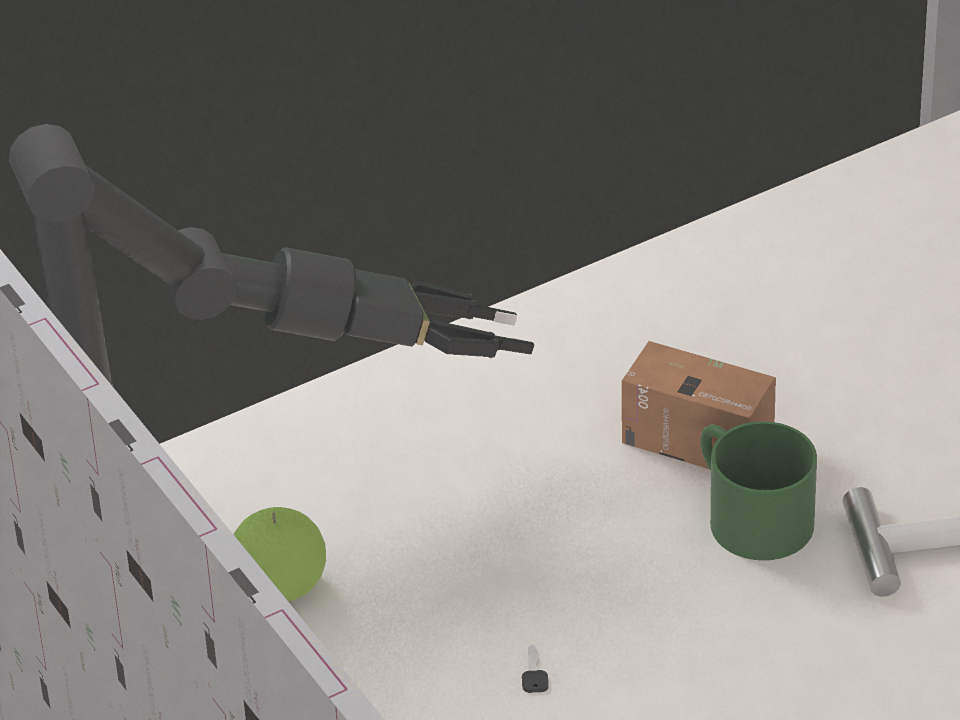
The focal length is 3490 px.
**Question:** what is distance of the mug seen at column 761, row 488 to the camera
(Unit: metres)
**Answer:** 3.08

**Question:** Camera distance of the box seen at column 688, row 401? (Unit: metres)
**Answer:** 3.07

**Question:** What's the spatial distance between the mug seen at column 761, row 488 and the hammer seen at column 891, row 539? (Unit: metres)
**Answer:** 0.14

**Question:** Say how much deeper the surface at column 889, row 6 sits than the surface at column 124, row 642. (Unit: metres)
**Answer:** 2.62

